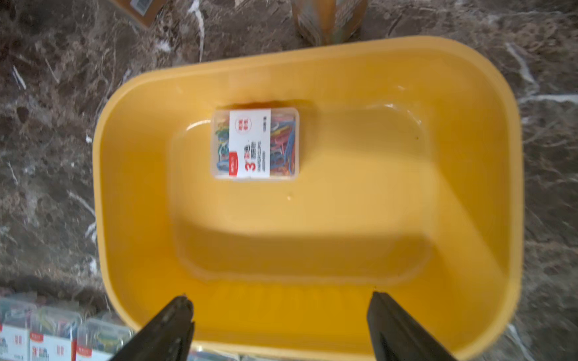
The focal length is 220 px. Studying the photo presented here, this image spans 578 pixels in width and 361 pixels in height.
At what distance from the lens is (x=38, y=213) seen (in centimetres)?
22.8

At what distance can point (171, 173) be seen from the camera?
7.77 inches

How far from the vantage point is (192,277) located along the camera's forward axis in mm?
196

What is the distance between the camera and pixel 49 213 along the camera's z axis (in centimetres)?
22.6

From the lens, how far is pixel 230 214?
19.6 centimetres

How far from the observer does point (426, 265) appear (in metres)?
0.17

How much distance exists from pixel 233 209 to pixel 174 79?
0.345 feet

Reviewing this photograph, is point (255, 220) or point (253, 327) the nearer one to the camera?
point (253, 327)

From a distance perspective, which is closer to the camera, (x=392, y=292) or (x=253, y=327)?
(x=253, y=327)

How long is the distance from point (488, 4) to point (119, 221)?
307 mm

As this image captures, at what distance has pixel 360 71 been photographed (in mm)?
134

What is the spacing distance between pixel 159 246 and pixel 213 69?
0.468 feet

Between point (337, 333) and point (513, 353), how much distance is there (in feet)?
0.50

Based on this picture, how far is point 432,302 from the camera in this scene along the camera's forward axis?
0.15 meters

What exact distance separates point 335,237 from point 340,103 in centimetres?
10.0

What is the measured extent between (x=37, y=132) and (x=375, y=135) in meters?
0.34

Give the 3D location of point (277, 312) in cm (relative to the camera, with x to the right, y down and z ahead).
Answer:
(-0.9, 8.9, 16.0)

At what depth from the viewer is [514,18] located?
16.7cm

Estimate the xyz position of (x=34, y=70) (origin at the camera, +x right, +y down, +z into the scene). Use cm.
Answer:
(-26.6, -10.7, 22.0)

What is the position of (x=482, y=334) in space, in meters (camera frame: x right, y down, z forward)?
(0.099, 0.074, 0.118)

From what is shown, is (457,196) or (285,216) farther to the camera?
(285,216)
